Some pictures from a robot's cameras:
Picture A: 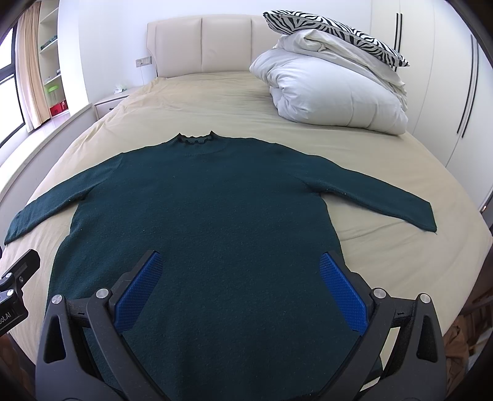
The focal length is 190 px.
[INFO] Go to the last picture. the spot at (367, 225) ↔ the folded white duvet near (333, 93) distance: 485 millimeters
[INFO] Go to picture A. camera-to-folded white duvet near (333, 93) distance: 549 millimeters
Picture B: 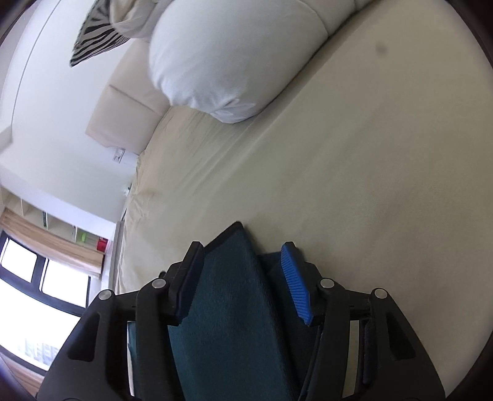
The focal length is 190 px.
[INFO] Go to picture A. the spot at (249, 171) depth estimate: 429 millimeters
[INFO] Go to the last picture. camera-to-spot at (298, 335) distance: 120 millimeters
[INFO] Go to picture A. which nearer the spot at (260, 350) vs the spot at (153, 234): The spot at (260, 350)
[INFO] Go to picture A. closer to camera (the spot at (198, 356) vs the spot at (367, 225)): The spot at (198, 356)
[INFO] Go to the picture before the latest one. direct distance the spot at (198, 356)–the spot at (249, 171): 369 millimeters
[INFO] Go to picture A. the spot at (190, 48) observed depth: 1282 millimeters
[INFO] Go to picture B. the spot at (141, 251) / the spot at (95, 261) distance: 2113 millimeters
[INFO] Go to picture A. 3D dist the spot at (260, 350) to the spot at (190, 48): 1961 millimeters
